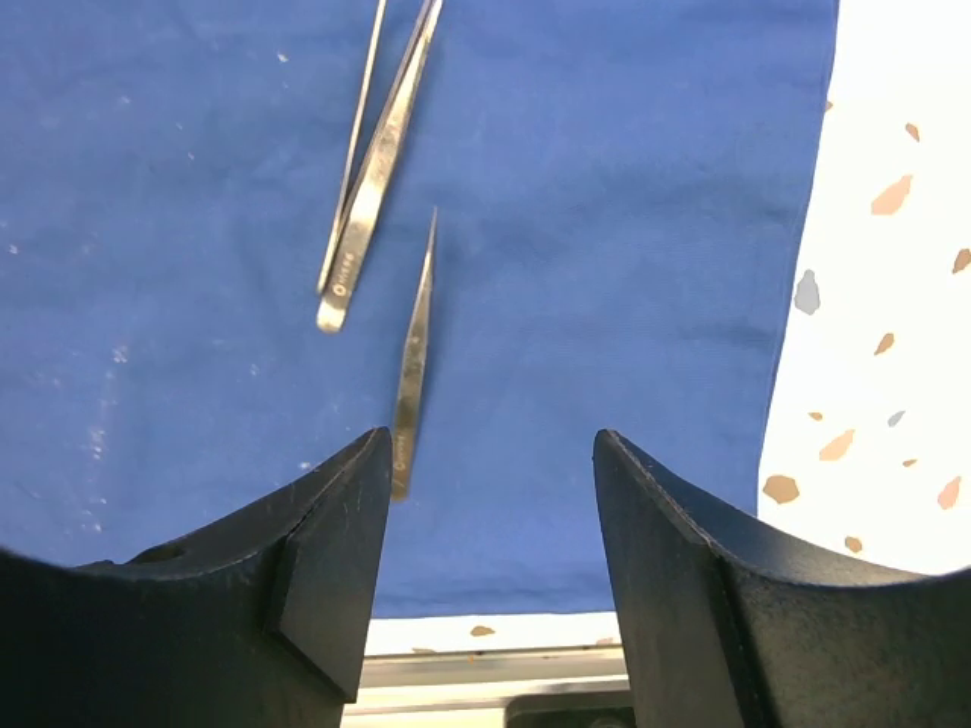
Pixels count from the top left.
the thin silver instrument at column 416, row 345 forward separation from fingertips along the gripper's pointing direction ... 89 mm
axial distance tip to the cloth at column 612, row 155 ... 131 mm
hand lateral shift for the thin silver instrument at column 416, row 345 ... left 33 mm
